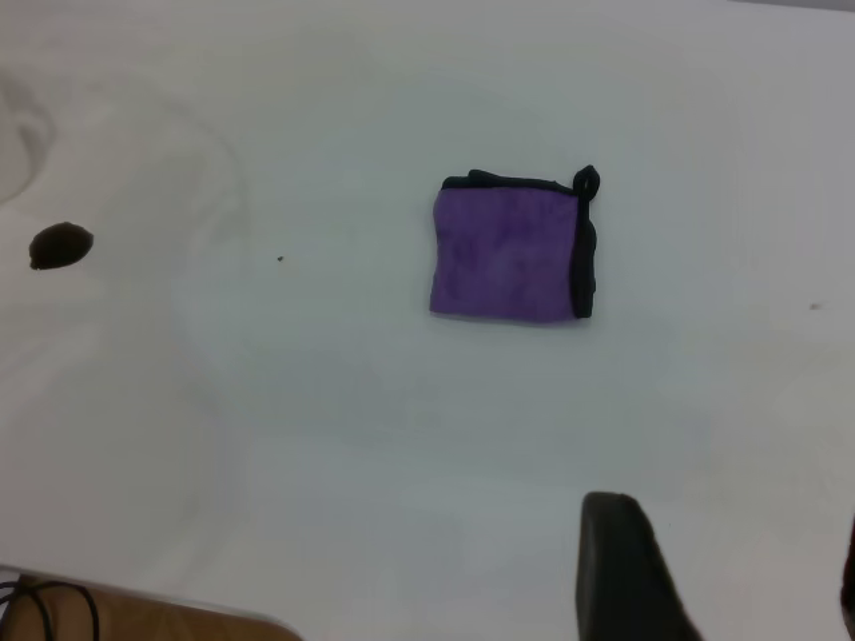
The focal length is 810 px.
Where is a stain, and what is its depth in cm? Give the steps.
Location: (62, 243)
Endpoints: (28, 250), (93, 239)
Apparent size = sqrt((93 - 28)^2 + (250 - 239)^2) = 66 px
True size: about 4.7 cm
Depth = focal length * true size / apparent size = 810 * 4.7 / 66 = 57.7 cm
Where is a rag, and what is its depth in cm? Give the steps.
Location: (512, 251)
Endpoints: (436, 239), (596, 245)
Apparent size = sqrt((596 - 436)^2 + (245 - 239)^2) = 160 px
True size: about 11.3 cm
Depth = focal length * true size / apparent size = 810 * 11.3 / 160 = 57.2 cm
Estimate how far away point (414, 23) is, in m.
0.718
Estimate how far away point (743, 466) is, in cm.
49.0
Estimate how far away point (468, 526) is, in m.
0.478
